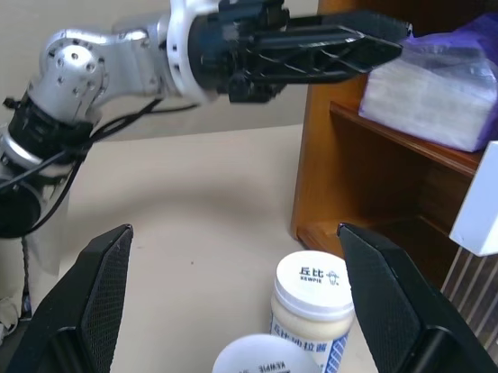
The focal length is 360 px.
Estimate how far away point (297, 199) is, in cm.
36.2
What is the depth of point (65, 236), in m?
0.408
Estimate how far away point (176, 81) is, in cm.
24.1
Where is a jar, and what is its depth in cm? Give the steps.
Location: (312, 305)
Endpoints: (271, 308), (351, 323)
Span in pixels = √((351 - 271)² + (323 - 308)²) = 81 px
Real span ≈ 4.9 cm
Distance = focal length · real span / span in pixels = 360 · 4.9 / 81 = 21.8 cm
